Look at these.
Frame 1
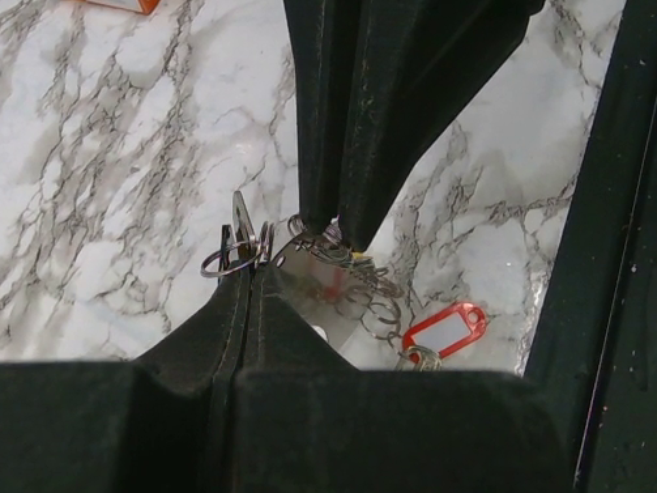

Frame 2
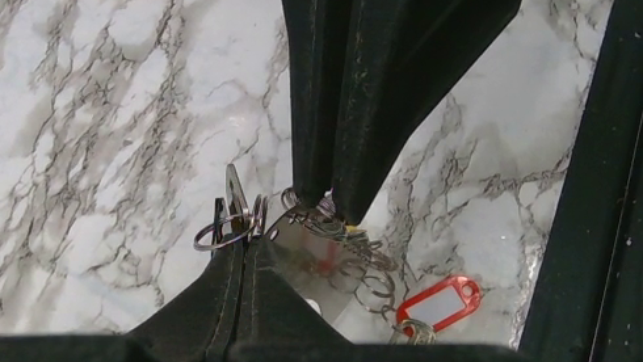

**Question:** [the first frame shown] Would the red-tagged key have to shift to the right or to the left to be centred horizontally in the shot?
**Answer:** left

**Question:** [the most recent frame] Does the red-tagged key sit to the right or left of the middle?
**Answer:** right

